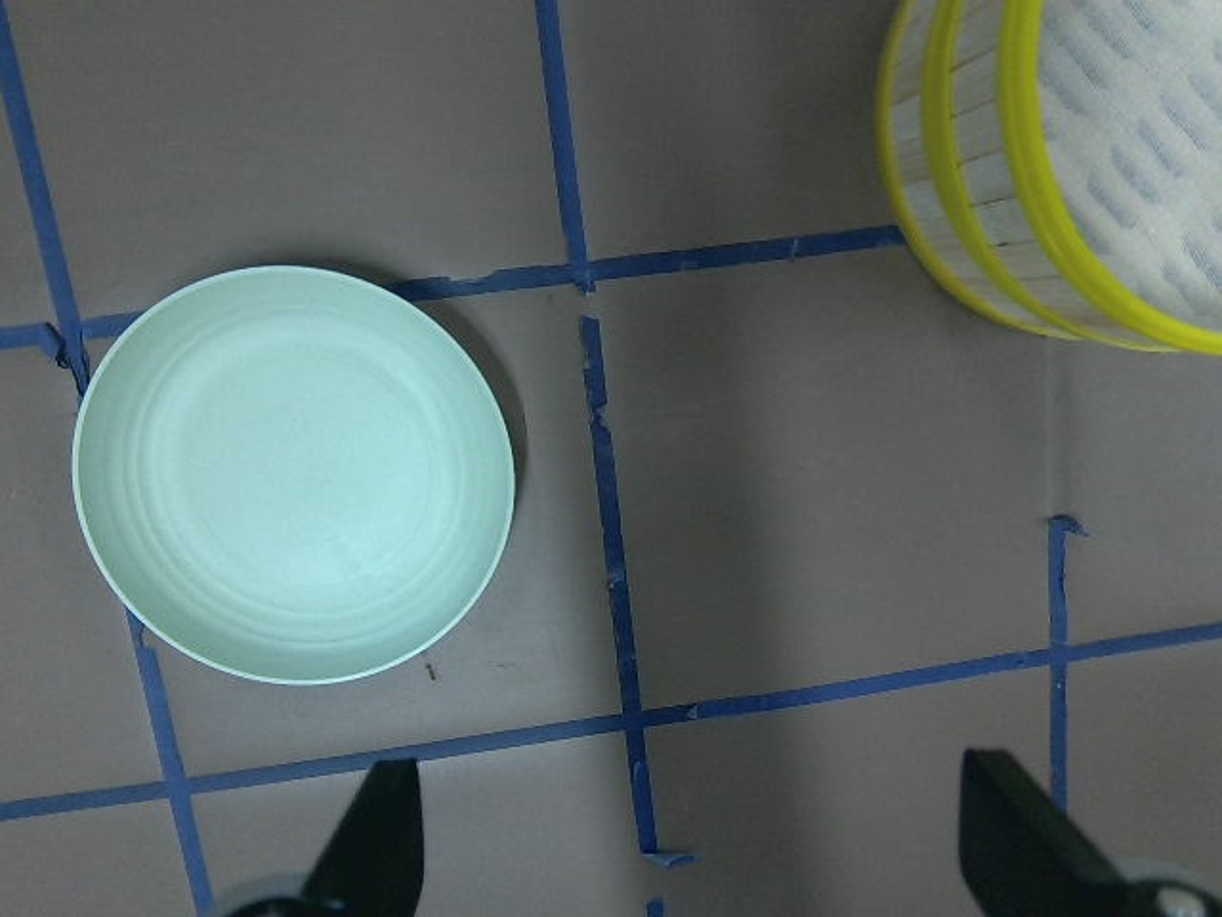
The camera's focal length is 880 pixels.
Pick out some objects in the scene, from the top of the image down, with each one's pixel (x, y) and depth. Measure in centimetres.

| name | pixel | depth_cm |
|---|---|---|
| yellow white basket | [1054, 167] | 35.9 |
| light green plate | [287, 474] | 43.8 |

